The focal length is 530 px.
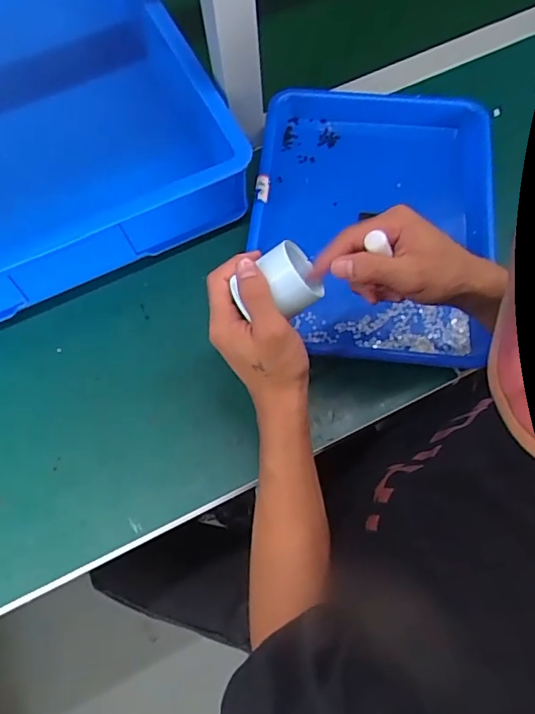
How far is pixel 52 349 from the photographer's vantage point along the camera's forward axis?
1.757ft

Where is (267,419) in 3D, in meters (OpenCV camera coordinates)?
(0.000, 0.047, 0.396)

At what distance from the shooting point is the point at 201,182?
0.49 metres

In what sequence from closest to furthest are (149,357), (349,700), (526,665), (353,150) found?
(526,665) < (349,700) < (149,357) < (353,150)

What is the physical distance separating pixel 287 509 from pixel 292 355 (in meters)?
0.11

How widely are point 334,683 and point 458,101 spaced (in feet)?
1.96

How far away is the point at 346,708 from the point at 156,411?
1.150 feet

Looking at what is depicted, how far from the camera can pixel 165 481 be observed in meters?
0.49

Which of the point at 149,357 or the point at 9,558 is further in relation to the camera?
the point at 149,357

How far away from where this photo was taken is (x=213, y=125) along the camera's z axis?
0.54 m

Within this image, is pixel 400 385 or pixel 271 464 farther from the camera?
pixel 400 385

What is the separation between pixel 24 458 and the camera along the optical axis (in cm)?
50.4

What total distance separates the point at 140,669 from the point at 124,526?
29.40 inches

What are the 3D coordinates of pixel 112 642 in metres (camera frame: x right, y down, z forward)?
(-0.314, 0.578, 1.065)

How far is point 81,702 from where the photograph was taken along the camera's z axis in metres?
1.04

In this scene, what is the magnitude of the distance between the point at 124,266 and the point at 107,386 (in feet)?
0.43

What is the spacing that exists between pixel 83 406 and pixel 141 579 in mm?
284

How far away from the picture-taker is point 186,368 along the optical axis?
0.54m

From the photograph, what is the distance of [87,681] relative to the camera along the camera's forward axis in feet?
3.45

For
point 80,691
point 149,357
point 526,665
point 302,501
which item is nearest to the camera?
point 526,665

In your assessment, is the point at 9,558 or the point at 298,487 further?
the point at 9,558

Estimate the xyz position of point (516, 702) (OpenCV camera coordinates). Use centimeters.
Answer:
(8.3, 11.5, 17.5)

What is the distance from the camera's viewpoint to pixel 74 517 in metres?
0.48
